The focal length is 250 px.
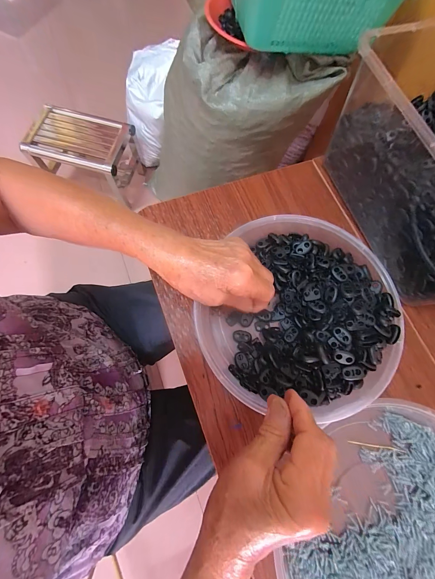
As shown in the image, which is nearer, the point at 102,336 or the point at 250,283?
the point at 250,283

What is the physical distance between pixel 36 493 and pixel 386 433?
330 millimetres

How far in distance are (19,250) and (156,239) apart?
830 mm

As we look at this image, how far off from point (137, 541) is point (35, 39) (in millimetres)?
2013

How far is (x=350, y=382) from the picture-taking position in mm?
259

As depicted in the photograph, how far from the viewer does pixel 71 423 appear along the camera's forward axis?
0.732ft

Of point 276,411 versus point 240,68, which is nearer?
point 276,411

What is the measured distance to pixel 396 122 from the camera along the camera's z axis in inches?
12.85

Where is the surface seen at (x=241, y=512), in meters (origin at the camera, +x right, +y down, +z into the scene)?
(0.015, 0.143, 0.160)

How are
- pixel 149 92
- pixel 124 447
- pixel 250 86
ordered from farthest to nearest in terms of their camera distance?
pixel 149 92, pixel 250 86, pixel 124 447

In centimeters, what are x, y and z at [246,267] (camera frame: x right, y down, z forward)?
(2.5, -2.0, 21.8)

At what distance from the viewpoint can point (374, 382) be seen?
266 millimetres

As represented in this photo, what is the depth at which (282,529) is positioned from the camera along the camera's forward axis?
147 mm

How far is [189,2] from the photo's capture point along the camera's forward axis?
4.239ft

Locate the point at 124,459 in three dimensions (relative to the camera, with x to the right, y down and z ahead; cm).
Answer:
(-10.6, 19.2, 28.2)

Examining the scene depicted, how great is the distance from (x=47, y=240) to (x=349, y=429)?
0.951 m

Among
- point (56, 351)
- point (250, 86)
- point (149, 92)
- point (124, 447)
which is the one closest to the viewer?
point (56, 351)

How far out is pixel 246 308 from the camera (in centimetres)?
27.3

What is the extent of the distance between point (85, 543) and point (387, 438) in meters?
0.338

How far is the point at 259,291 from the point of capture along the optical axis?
230mm

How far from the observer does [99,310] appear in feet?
1.256

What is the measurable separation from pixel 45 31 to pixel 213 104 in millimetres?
1389
